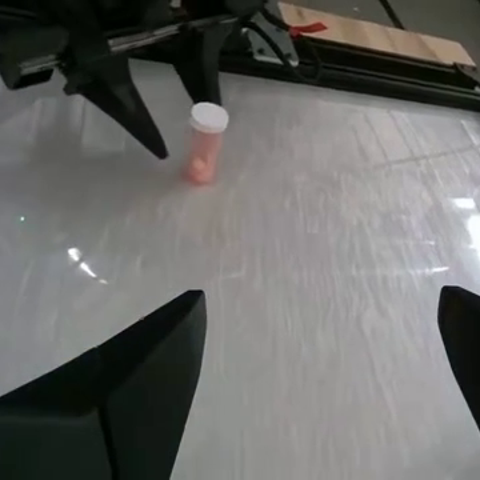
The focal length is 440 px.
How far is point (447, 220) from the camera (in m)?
0.407
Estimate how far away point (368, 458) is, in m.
0.253
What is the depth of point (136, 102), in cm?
28.1
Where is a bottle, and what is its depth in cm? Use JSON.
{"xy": [208, 115], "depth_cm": 30.6}
